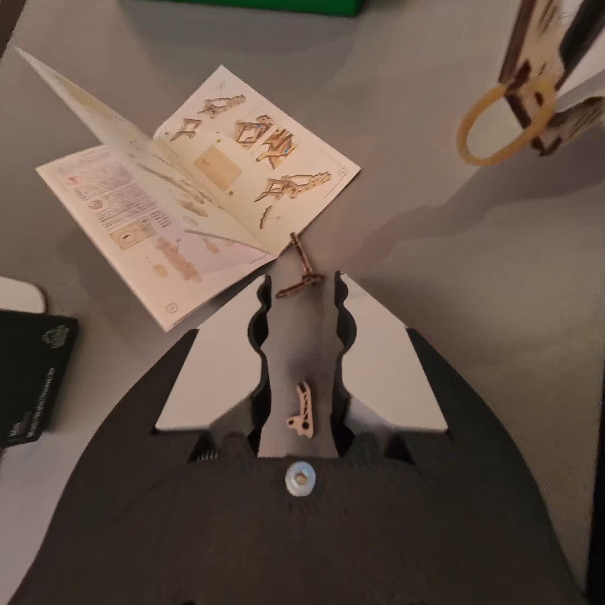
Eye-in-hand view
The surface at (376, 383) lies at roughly 73 millimeters from the camera.
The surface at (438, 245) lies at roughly 168 millimeters from the camera.
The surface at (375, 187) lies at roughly 182 millimeters from the camera.
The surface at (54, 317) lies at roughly 187 millimeters from the camera.
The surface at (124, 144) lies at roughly 141 millimeters from the camera.
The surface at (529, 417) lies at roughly 145 millimeters from the camera.
